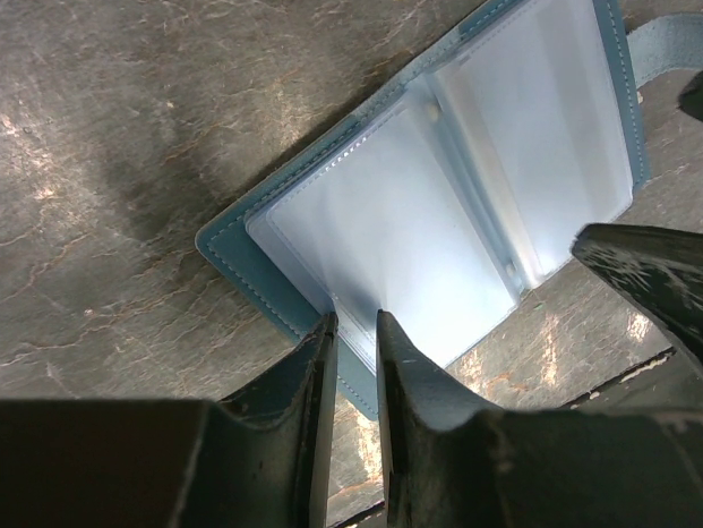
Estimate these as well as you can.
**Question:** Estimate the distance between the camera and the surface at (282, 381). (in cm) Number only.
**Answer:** 8.9

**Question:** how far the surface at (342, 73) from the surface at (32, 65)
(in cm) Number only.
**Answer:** 7.4

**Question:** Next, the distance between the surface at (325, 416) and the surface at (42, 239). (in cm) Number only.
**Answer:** 8.4

